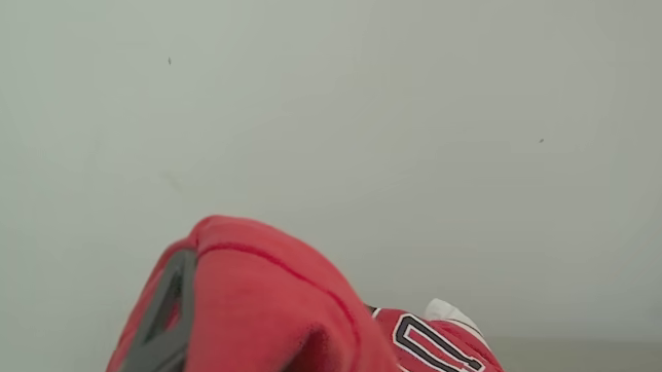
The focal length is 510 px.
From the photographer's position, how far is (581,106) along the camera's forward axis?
2.645ft

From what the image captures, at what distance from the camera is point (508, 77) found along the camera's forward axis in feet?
2.51

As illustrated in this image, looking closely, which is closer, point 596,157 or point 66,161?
point 66,161

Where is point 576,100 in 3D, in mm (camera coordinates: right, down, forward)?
(340, -118, 802)

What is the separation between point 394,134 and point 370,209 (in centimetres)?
11.3

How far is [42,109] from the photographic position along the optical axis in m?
0.60

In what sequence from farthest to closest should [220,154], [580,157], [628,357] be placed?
[580,157] > [220,154] > [628,357]

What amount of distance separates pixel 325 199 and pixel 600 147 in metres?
0.42

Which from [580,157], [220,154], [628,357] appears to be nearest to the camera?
[628,357]

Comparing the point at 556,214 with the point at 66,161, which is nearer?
the point at 66,161

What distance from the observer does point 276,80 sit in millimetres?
678

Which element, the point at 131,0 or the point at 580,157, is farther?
the point at 580,157

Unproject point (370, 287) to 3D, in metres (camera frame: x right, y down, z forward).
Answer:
(0.060, 0.159, 0.801)

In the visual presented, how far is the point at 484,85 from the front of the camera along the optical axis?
759 mm

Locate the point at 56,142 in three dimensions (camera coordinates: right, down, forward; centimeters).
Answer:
(-36.3, -6.2, 61.3)

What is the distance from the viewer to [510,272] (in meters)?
0.86

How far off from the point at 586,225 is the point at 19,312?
0.89m

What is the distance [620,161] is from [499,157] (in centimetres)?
19.7

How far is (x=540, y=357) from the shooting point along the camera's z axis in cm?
53.6

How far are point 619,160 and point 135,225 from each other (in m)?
0.73

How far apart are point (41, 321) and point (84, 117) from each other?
1.047 ft

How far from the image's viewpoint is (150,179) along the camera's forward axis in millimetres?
662

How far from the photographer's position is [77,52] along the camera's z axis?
0.60 metres
